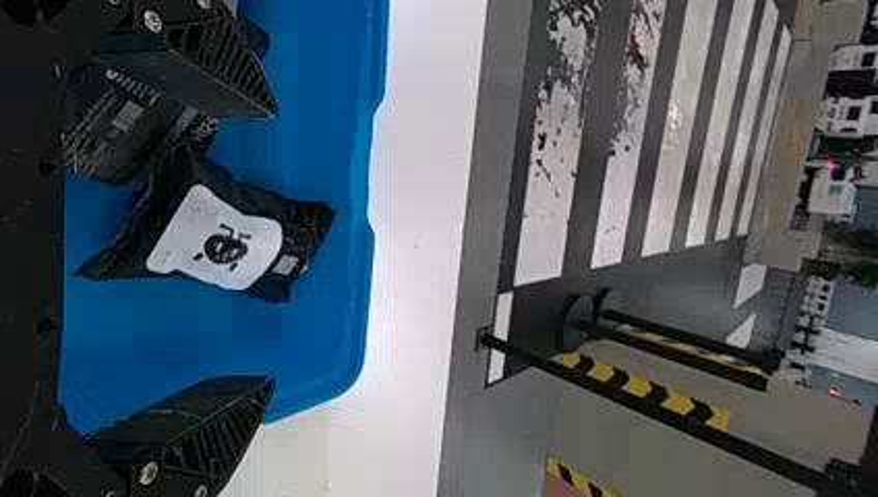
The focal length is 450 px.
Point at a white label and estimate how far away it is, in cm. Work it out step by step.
Pixel: (218, 245)
Edge pixels: (167, 223), (264, 270)
Size in the image = √((264 - 167)² + (270 - 223)²) = 108 px
Physical size ≈ 6.1 cm
Distance = focal length × physical size / size in the image = 450 × 6.1 / 108 = 25.4 cm
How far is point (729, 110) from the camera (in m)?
3.807
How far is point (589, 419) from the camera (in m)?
2.377
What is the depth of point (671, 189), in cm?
316.3
